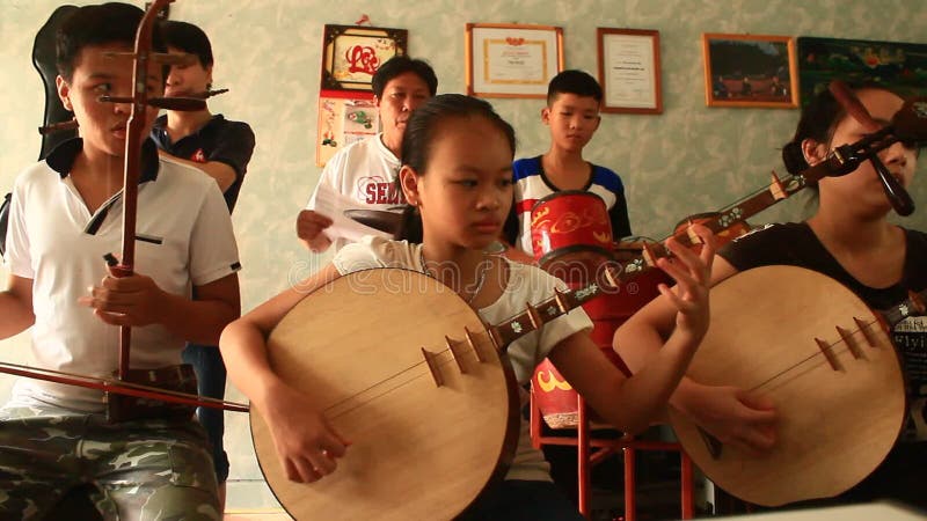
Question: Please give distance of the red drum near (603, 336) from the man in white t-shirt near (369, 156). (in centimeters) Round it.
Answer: 78 centimeters

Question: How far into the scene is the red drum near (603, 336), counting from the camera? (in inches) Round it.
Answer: 77 inches

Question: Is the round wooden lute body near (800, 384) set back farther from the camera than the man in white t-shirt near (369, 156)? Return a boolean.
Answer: false

